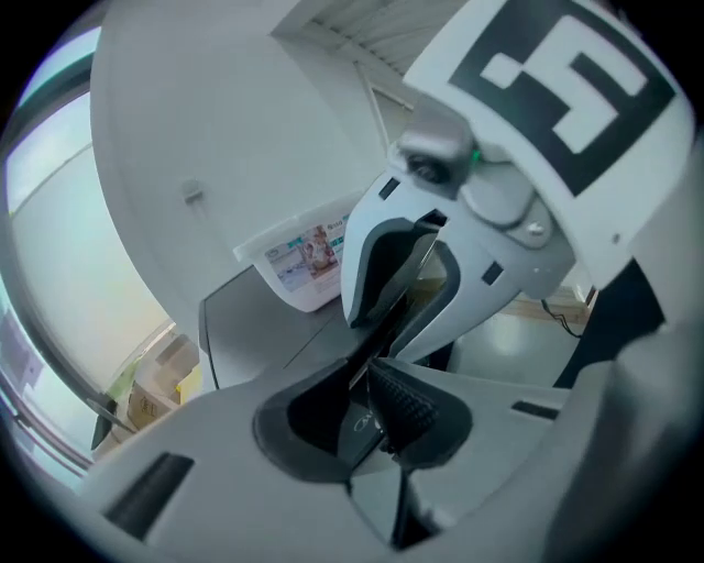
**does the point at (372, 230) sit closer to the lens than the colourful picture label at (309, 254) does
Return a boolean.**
true

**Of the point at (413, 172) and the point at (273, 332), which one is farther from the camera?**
the point at (273, 332)

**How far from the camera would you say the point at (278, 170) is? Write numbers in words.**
seventy-eight centimetres

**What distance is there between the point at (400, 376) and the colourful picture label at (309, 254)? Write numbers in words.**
twelve centimetres

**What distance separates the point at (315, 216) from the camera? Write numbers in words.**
fourteen centimetres

